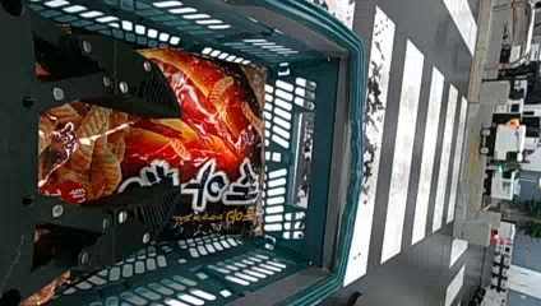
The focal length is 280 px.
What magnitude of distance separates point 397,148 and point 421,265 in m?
1.970

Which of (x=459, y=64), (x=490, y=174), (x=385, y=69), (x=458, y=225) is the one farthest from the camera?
(x=490, y=174)

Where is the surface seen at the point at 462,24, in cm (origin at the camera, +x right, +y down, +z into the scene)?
(265.3, -175.9, 378.8)

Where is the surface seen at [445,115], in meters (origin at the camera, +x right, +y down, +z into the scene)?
(2.327, -0.484, 3.647)

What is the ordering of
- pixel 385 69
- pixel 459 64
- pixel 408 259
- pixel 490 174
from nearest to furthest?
pixel 385 69 < pixel 408 259 < pixel 459 64 < pixel 490 174

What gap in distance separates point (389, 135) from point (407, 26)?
3.371 ft

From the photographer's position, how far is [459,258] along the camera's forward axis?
536.2 centimetres

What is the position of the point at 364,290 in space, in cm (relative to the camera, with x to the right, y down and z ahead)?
(82.4, 122.1, 242.0)

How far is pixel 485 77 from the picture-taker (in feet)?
16.618

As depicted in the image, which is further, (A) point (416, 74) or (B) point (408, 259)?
(B) point (408, 259)

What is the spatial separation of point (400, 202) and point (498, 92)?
3.914 meters

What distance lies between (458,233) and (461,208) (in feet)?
1.659

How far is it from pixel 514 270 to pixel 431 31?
39.767ft

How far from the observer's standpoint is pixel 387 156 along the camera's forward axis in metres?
2.461

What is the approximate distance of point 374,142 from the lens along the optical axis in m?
2.260

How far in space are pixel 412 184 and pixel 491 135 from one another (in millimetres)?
4180

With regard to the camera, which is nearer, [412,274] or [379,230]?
[379,230]

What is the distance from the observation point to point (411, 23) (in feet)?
8.397

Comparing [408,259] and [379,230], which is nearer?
[379,230]

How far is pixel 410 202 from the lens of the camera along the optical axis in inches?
118.66

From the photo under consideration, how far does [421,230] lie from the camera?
11.212 ft

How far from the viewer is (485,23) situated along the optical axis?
189.64 inches

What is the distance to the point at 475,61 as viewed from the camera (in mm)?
4574
